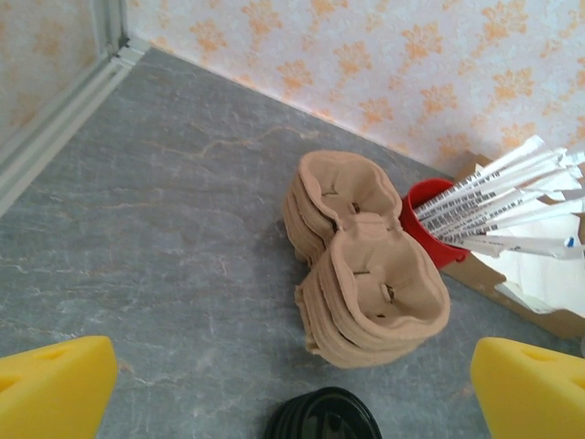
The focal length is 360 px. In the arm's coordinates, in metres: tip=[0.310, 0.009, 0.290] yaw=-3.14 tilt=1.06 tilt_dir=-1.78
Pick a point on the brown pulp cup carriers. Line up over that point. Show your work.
Brown pulp cup carriers: pixel (365, 273)
Going straight down, the gripper lands at: (187, 420)
Offset right in the image ≈ 0.144 m
Offset up in the image ≈ 0.127 m
Image right, in the arm's axes = (cos(yaw), sin(yaw)) = (cos(-3.14), sin(-3.14)) = (-1.000, -0.002)
Image up, in the arm's axes = (-sin(yaw), cos(yaw)) = (0.002, -1.000)
Move = offset right × image right + offset up × image up = 0.144 × (-1.000, -0.002) + 0.127 × (0.002, -1.000) = (-0.144, -0.127) m
Goal = tip + move = (0.310, 0.009) + (-0.144, -0.127) = (0.166, -0.118) m
Distance to move = √((-0.144)² + (-0.127)²) = 0.192 m
Lined up to begin with (within 0.02 m)? 0.192 ≥ 0.02, so no
